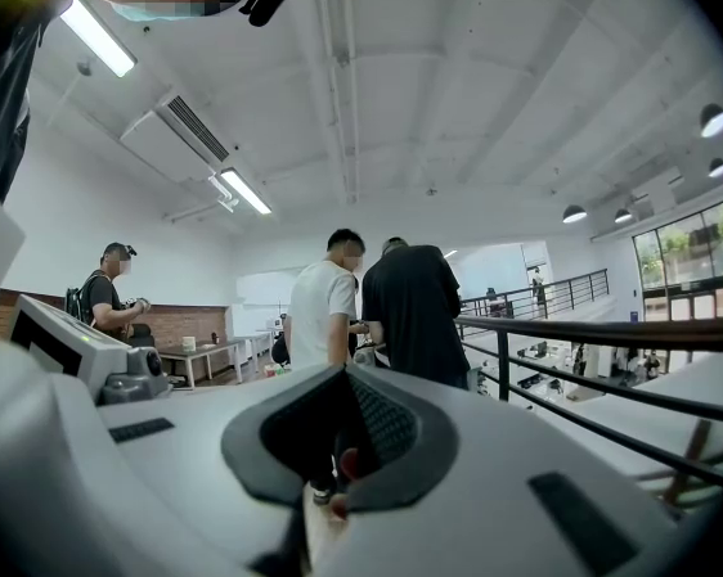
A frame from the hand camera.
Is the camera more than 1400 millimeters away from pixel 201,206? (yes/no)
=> Yes
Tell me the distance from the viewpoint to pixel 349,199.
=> Roughly 372.3 centimeters.
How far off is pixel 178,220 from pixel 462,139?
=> Close to 486.5 centimeters.
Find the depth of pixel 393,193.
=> The depth is 376.4 centimeters.
